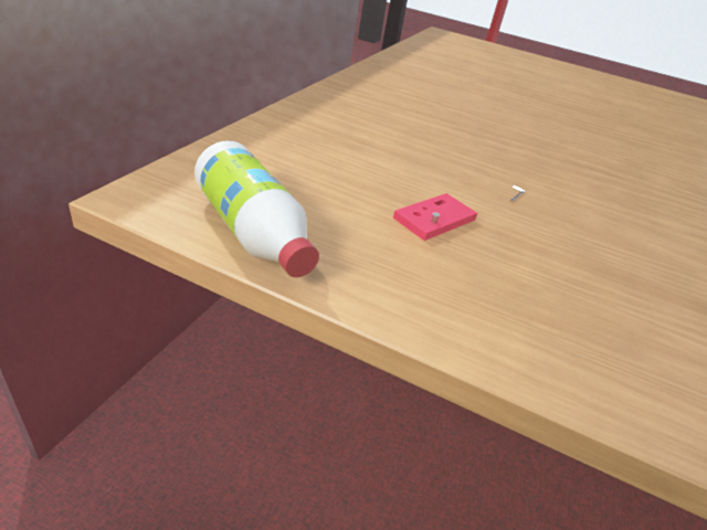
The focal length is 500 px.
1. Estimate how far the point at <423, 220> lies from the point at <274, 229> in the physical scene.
7.0 inches
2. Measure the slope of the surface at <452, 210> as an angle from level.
0 deg
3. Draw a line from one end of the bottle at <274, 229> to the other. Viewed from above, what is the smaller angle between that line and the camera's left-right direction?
56 deg
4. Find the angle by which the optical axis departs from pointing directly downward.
53 deg
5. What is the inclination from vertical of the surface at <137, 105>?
0 deg
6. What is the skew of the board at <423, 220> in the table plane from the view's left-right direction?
40 deg
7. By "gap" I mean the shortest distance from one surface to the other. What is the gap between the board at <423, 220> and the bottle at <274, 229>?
4.6 inches
